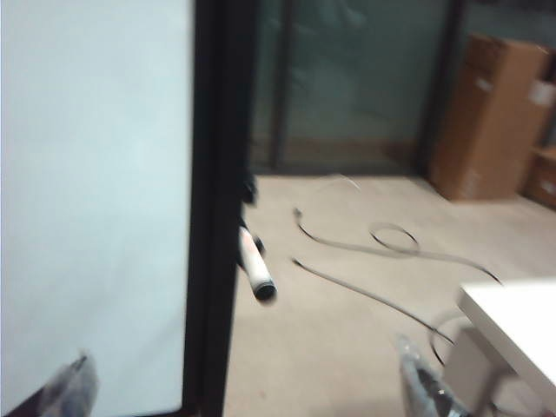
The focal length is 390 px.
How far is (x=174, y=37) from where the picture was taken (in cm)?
22.7

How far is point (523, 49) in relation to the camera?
2275 millimetres

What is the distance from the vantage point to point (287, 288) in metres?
1.574

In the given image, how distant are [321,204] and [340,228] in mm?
272

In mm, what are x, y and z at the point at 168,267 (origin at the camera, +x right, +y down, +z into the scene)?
(-86, 45, 295)

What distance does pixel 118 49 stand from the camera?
0.223 meters

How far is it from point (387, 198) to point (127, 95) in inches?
96.17

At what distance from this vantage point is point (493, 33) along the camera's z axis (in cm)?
256.9

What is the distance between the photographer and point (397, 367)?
1.291m

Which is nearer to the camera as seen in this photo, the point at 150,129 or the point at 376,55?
the point at 150,129

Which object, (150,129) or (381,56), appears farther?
(381,56)

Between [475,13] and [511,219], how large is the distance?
131.4 cm

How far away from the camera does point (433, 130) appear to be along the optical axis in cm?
279.4

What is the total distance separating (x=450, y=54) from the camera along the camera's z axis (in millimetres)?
2549

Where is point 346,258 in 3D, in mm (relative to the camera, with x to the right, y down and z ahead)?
(296, 240, 1847)

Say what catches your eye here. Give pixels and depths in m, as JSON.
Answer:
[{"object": "pen", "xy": [256, 265], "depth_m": 0.280}]

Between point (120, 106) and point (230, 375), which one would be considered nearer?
point (120, 106)

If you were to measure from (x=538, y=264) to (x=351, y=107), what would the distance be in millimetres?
1368
